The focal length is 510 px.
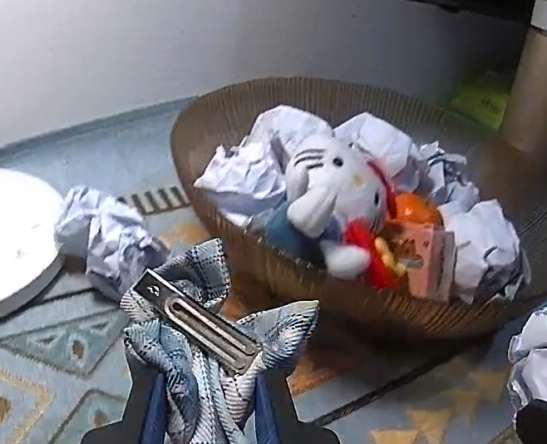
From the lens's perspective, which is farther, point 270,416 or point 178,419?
point 178,419

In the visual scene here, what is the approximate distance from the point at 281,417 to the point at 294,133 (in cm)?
26.0

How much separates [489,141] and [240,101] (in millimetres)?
202

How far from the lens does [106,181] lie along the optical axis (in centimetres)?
37.5

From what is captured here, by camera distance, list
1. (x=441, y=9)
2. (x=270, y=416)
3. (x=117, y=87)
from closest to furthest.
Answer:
(x=270, y=416), (x=117, y=87), (x=441, y=9)

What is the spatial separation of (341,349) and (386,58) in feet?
1.243

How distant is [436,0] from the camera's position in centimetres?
38.5

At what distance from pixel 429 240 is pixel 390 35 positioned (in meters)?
0.351

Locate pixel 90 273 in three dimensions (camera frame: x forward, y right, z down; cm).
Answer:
(25.9, -9.7, 2.7)

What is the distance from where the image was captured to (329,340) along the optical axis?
27.8 cm

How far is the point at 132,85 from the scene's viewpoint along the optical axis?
15.85 inches

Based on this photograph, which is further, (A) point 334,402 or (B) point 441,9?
(B) point 441,9

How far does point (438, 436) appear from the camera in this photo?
0.766ft

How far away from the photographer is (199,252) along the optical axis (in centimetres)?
15.7

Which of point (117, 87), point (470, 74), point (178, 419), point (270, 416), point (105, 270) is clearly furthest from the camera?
point (470, 74)

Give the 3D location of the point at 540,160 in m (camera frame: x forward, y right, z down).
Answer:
(0.363, 0.213, -0.051)

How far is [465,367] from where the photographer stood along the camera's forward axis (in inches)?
10.81

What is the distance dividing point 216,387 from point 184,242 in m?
0.206

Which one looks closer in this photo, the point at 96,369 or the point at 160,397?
the point at 160,397

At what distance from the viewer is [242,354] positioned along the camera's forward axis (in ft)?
0.444

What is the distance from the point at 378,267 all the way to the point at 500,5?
348 mm

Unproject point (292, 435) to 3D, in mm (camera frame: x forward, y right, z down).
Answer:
(92, 4, 41)

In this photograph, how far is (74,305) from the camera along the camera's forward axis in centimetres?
26.7
